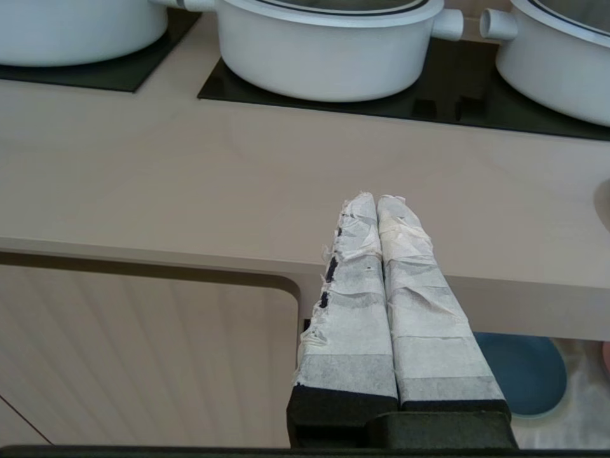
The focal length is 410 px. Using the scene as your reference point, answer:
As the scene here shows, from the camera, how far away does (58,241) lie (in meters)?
0.356

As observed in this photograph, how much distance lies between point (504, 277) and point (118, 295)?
354 mm

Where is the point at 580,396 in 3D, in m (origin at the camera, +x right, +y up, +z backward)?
(0.505, -0.308, -0.703)

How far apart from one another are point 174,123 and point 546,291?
1.453 ft

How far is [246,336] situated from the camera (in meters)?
0.431

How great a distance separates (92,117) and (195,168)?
16.2 centimetres

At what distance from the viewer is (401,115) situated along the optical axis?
21.77 inches

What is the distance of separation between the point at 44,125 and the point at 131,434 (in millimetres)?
448

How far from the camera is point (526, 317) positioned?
39.0 cm

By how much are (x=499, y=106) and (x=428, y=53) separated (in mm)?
197

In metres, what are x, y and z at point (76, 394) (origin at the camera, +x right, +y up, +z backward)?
(-0.290, -0.211, -0.547)

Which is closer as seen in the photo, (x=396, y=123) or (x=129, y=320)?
(x=129, y=320)

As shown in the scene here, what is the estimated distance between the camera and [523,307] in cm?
37.7

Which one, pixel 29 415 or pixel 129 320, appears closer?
pixel 129 320

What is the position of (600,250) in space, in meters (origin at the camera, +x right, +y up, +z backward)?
(0.295, -0.022, -0.384)

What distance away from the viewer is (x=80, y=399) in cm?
55.8

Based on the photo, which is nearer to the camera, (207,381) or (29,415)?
(207,381)

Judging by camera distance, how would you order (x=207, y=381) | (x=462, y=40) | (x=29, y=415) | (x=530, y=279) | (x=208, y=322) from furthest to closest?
(x=462, y=40) → (x=29, y=415) → (x=207, y=381) → (x=208, y=322) → (x=530, y=279)

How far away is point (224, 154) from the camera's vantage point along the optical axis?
46.4cm

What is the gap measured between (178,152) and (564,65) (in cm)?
52.5

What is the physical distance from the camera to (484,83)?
65.0 cm

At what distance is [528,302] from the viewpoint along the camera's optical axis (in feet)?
1.220

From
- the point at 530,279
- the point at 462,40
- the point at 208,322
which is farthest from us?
the point at 462,40
